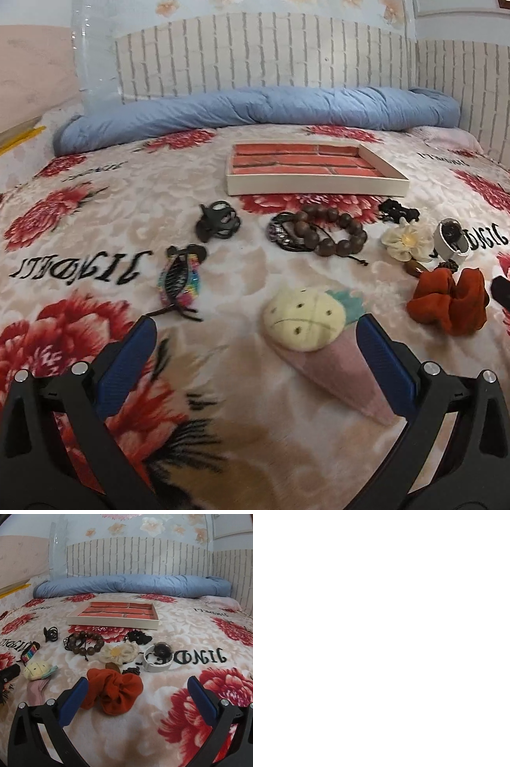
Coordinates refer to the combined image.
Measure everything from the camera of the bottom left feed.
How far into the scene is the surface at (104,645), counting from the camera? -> around 12.0in
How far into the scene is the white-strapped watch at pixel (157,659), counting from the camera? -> around 10.3in
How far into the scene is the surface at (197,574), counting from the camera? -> around 43.4in
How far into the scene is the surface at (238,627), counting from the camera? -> around 16.8in
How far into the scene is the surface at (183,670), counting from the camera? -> around 8.6in
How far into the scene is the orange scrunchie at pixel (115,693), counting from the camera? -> around 5.3in
